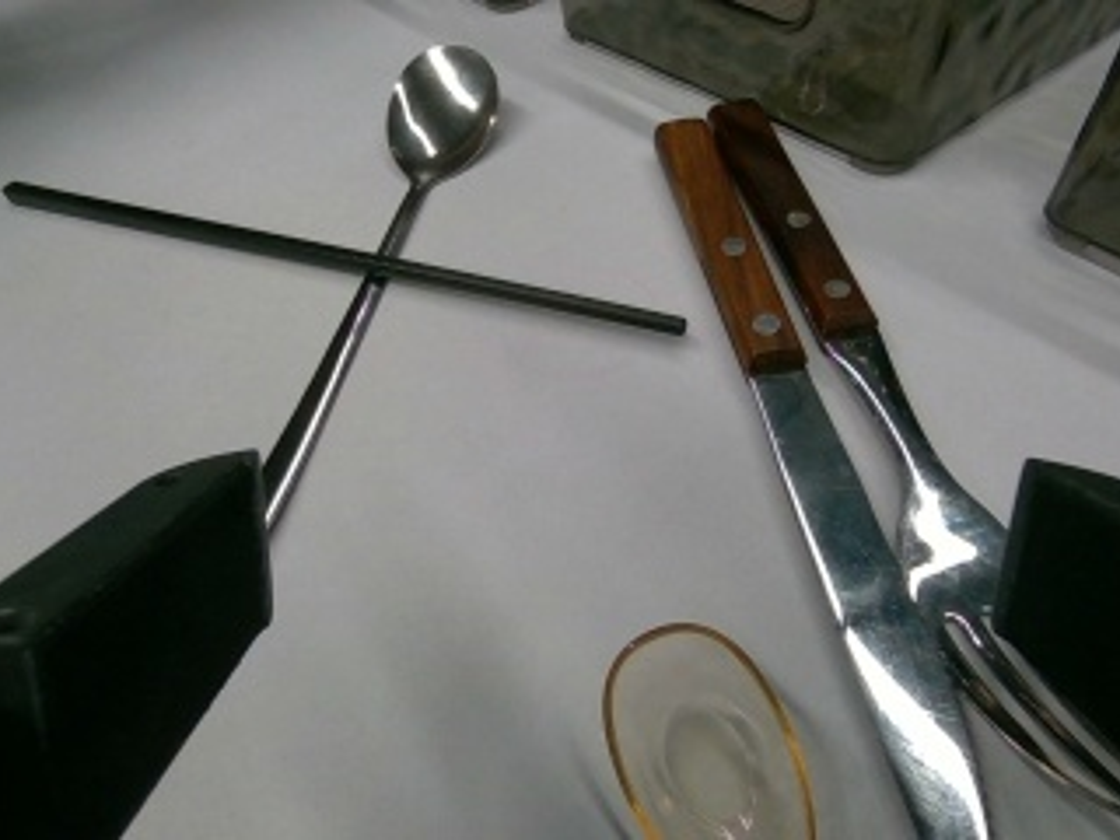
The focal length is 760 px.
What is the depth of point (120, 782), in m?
0.060
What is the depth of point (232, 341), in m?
0.198
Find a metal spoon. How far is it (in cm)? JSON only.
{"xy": [442, 110], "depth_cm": 23.6}
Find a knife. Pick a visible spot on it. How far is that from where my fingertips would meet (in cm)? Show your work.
Where the fingertips would meet: pixel (612, 464), depth ≈ 11.2 cm
Knife: pixel (890, 642), depth ≈ 12.6 cm
Forward = object depth − fingertip depth = 12.6 − 11.2 = 1.4 cm
Right of the fingertips ≈ 4.7 cm
Down from the fingertips ≈ 3.0 cm
Straight-line distance = √(forward² + right² + down²) = √(1.4² + 4.7² + 3.0²) = 5.7 cm
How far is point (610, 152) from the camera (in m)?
0.232
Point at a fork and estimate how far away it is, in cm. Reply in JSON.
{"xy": [953, 533], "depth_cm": 13.7}
